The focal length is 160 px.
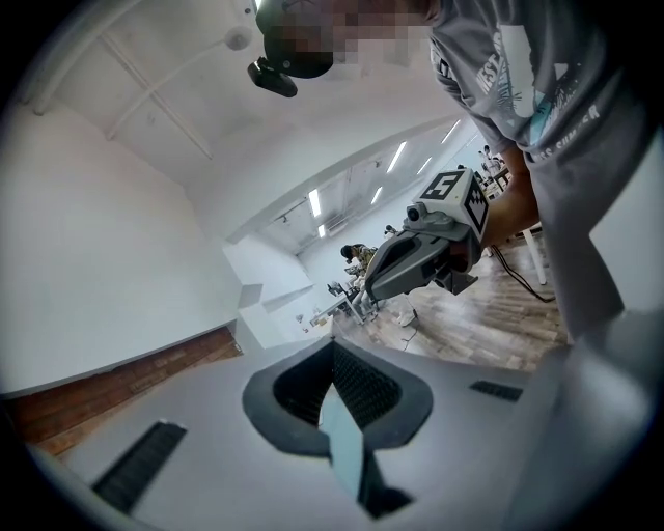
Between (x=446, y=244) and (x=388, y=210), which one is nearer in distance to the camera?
(x=446, y=244)

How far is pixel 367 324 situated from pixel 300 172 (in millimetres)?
3129

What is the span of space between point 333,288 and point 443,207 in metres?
4.792

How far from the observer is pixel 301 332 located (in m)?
2.342

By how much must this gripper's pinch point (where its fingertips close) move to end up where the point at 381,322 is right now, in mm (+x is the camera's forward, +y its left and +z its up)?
(2831, -978, -1127)

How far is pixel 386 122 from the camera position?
1.464 meters

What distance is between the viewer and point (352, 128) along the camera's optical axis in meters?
1.444

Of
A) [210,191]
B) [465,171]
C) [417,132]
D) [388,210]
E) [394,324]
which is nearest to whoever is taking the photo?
[465,171]

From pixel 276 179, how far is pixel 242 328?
54.58 inches

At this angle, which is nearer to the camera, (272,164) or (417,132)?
(272,164)

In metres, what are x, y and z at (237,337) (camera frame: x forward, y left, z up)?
(1.143, 0.800, -0.635)

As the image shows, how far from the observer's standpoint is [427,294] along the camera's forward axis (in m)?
2.614

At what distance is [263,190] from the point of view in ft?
4.495

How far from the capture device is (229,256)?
124.3 cm

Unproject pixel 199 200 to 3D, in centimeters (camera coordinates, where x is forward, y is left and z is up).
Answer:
(134.0, 142.3, 67.2)

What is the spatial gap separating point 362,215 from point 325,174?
13.919 ft

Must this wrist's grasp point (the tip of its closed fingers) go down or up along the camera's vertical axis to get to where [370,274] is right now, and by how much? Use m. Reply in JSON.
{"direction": "up", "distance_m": 0.040}

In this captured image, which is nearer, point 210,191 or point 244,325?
point 244,325

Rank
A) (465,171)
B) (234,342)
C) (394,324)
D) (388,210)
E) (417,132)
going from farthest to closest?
(388,210)
(394,324)
(417,132)
(234,342)
(465,171)

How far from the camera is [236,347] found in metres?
1.087

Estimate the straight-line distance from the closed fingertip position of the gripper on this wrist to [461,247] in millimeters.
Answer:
169

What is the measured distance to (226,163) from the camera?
1366mm

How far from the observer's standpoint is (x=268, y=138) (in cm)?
140.1

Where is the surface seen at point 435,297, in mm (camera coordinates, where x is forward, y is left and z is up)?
(2325, -1730, -576)

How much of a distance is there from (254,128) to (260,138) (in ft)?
0.715

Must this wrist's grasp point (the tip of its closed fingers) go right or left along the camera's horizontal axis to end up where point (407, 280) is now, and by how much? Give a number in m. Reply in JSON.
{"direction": "right", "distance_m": 0.073}

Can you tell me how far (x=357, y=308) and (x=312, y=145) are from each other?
10.875ft
